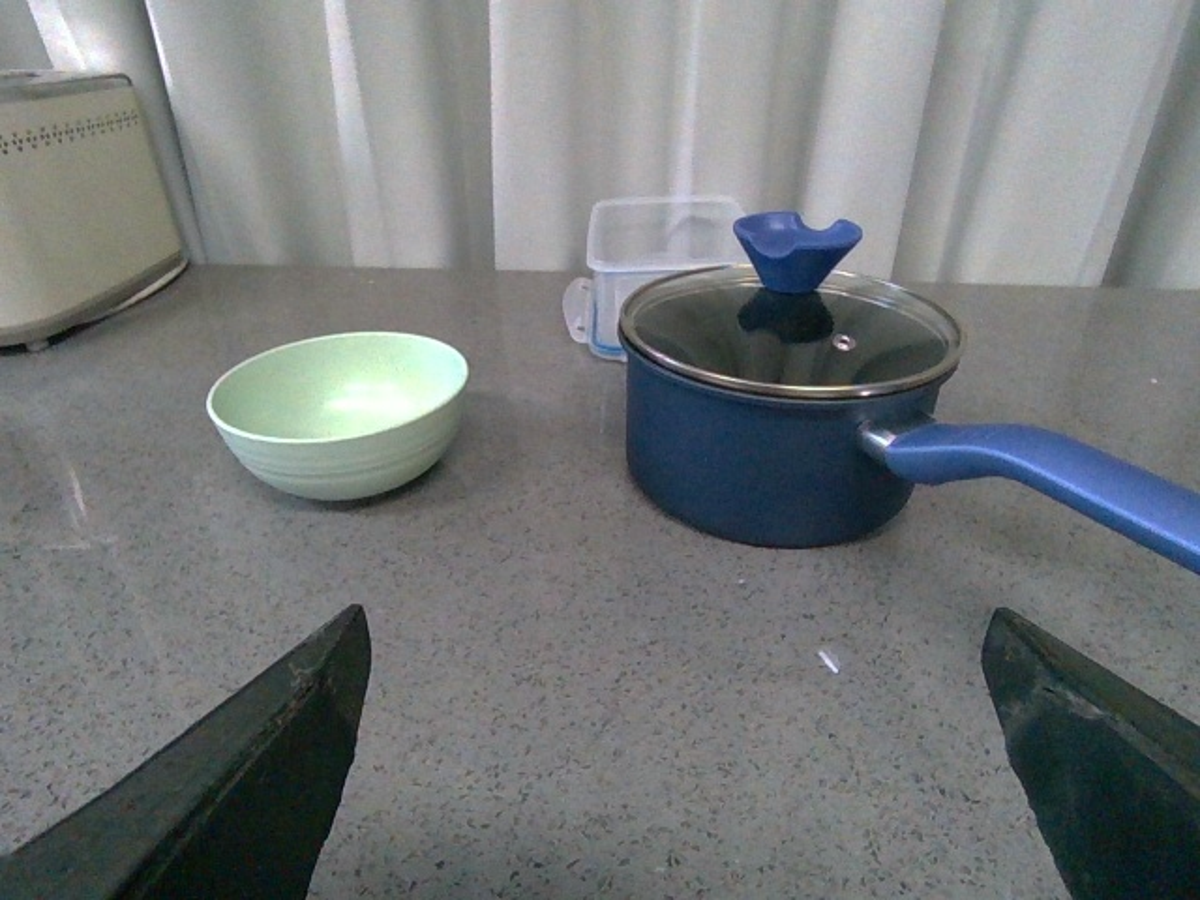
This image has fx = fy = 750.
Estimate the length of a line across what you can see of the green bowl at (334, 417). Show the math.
Actual size ≈ 12.3 cm
Edges: (210, 416), (460, 416)
Apparent size = 460 - 210 = 250 px
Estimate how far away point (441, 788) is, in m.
0.25
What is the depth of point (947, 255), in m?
0.73
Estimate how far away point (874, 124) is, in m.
0.64
